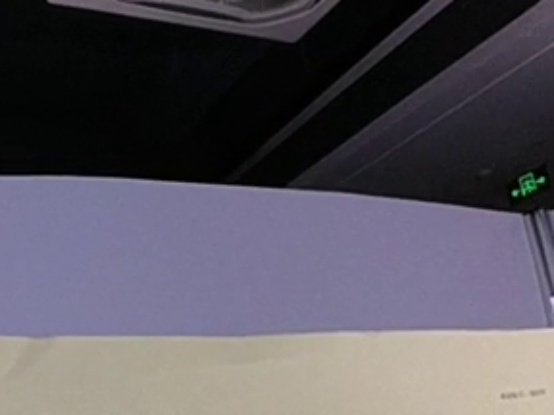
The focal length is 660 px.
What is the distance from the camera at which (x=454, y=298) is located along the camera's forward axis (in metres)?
0.765

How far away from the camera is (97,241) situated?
557mm

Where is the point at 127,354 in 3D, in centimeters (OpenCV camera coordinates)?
(-4.5, 4.4, 19.0)

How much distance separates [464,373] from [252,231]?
1.428ft

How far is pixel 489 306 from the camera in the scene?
0.796 metres

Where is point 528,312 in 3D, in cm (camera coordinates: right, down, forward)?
(34.1, 13.3, 83.8)

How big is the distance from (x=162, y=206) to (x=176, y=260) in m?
0.053

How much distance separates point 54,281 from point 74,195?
83 millimetres

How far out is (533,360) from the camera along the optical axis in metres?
0.227

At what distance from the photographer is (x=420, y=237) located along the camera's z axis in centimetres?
77.0

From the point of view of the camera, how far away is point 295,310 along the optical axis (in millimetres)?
630

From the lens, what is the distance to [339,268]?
0.681 m

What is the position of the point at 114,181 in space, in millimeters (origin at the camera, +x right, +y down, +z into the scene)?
(-147, -25, 586)

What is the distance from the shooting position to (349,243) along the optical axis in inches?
27.57

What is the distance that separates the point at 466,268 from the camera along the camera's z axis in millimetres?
796
